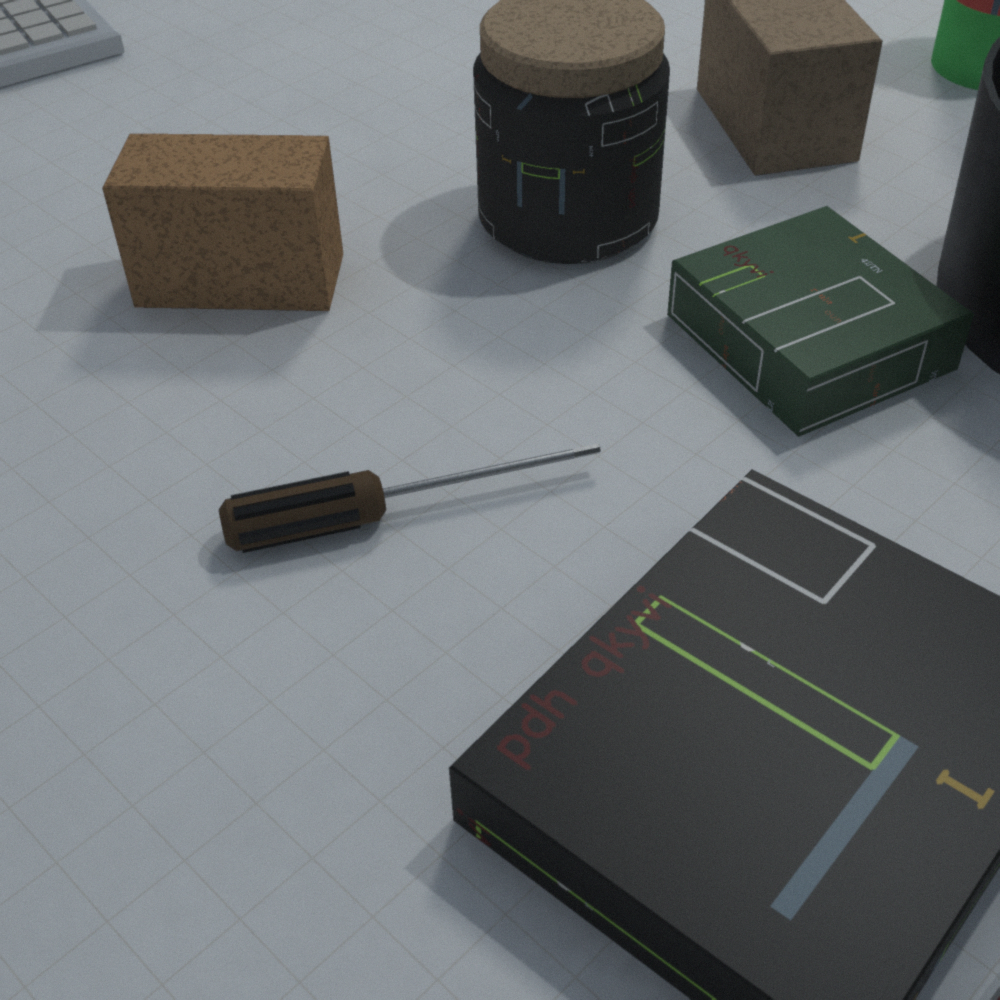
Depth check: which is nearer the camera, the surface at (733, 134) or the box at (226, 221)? It's the box at (226, 221).
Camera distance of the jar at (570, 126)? That's 523 millimeters.
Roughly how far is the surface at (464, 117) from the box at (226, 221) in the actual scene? Estimated: 190 millimeters.
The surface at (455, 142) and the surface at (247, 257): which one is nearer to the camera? The surface at (247, 257) is closer to the camera.
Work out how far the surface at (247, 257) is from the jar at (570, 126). Around 142 millimeters.
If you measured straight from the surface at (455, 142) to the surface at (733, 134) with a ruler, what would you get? About 137 millimeters.
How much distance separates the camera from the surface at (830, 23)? 599 millimeters, roughly.
